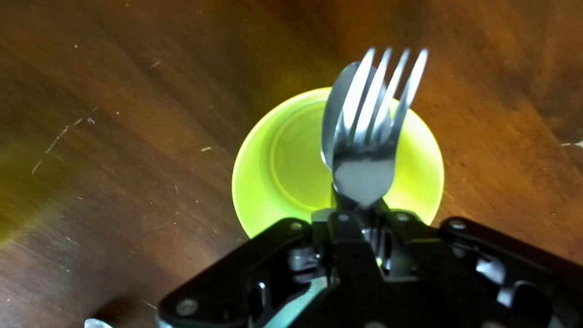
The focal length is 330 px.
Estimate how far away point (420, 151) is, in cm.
18.8
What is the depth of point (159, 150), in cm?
22.9
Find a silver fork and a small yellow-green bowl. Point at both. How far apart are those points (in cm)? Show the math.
Silver fork: pixel (367, 132), depth ≈ 15.8 cm
Small yellow-green bowl: pixel (282, 176), depth ≈ 23.6 cm
Gap in the image plane ≈ 4.8 cm
Depth gap = 23.6 - 15.8 = 7.8 cm
Total distance = √(gap in the image plane² + depth gap²) = √(4.8² + 7.8²) = 9.2 cm
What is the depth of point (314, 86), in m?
0.211
